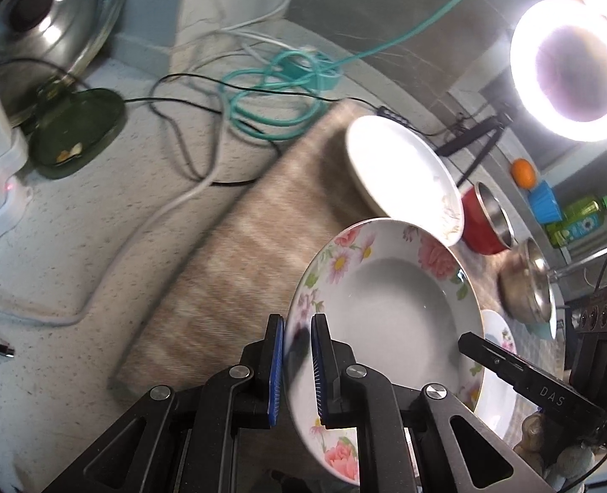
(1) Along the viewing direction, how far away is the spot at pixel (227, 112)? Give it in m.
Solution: 0.264
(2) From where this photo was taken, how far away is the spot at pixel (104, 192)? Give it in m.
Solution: 0.187
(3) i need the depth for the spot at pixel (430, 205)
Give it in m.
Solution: 0.309
